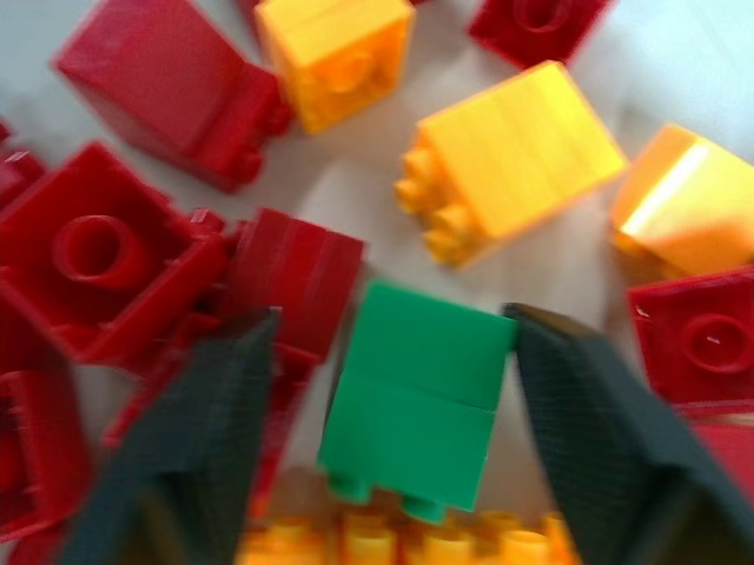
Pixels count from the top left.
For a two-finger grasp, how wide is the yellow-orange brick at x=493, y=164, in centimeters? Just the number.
3.1
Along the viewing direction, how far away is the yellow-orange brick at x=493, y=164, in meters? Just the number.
0.100
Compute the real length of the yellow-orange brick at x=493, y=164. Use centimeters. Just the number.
4.8
